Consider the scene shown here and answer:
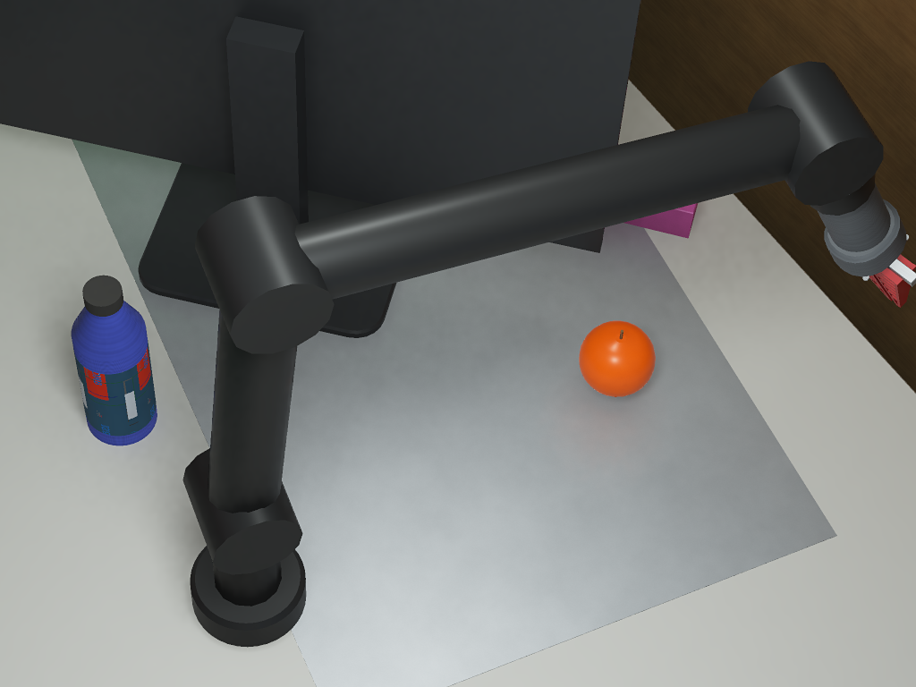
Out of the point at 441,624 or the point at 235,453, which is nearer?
the point at 235,453

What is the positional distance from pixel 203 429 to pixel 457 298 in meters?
0.254

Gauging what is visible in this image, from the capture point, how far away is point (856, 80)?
2058 mm

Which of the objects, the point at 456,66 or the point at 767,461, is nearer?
the point at 456,66

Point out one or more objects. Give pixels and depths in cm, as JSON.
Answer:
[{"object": "bottle", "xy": [114, 365], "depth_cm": 162.6}]

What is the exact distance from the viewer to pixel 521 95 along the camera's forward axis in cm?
161.6

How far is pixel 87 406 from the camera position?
1.691 m

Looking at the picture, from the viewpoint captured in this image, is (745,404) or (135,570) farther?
(745,404)

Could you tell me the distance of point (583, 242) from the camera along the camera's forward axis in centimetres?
174.1

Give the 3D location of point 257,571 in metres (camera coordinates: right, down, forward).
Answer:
(-0.147, 0.167, 1.535)

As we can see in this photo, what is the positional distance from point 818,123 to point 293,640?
0.570 metres

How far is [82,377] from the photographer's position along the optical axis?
165.5cm

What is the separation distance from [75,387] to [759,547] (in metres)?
0.580

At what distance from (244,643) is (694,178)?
1.692ft

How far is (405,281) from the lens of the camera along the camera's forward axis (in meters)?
1.829

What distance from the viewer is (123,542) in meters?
1.666

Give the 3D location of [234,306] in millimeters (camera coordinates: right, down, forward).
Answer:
(-137, -23, 1279)

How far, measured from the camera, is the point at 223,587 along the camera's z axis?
5.201ft
